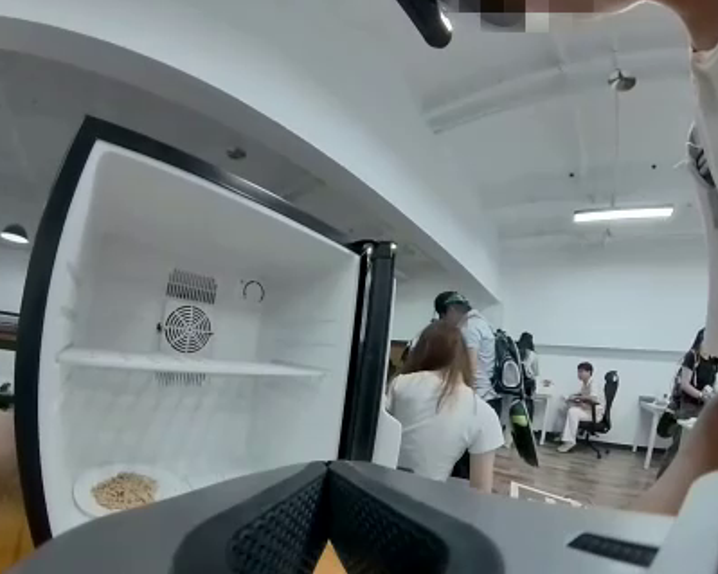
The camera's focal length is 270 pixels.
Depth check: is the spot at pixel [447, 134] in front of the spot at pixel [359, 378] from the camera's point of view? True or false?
False
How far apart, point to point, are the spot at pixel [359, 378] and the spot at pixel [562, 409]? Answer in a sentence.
My estimate is 4.85 metres.
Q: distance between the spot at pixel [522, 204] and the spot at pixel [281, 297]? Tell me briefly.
Around 4.37 metres, point to point.
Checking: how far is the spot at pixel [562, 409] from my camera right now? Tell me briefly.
Estimated at 3.56 metres.
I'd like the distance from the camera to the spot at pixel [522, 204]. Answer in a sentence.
It's roughly 3.80 metres from the lens.
